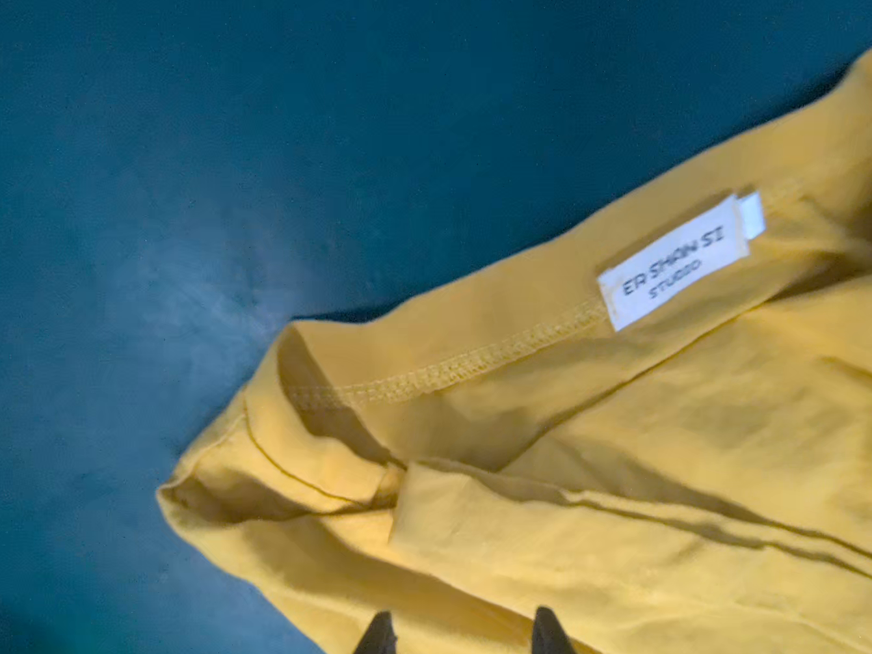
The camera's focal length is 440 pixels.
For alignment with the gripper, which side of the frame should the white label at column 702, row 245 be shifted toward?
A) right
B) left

B) left

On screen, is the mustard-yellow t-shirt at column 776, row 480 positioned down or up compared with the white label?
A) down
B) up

A) down

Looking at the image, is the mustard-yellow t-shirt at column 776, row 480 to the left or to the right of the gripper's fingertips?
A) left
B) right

B) right

